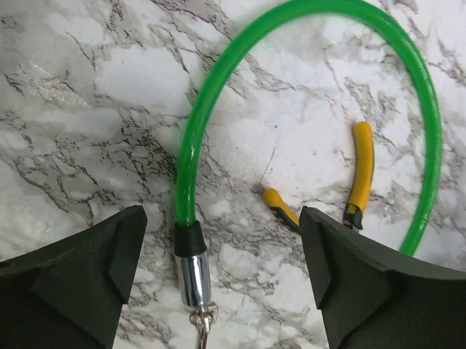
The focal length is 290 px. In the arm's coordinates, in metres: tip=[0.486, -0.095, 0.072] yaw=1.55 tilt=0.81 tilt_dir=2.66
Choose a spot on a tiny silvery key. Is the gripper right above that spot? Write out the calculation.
Tiny silvery key: at (203, 323)
Where the gripper would land: (197, 197)
Gap right in the picture ≈ 0.006 m
Gap up in the picture ≈ -0.106 m
Picture right, in the arm's axes = (cos(yaw), sin(yaw)) = (cos(1.55), sin(1.55)) = (0.021, 1.000)
Picture up, in the arm's axes = (-sin(yaw), cos(yaw)) = (-1.000, 0.021)
Move = gap right · picture right + gap up · picture up = 0.006 · (0.021, 1.000) + (-0.106) · (-1.000, 0.021) = (0.106, 0.004) m
New position = tip + move = (0.486, -0.095) + (0.106, 0.004) = (0.592, -0.091) m
Length of the move = √(0.106² + 0.004²) = 0.106 m
Lined up (within 0.02 m)? 0.106 ≥ 0.02, so no
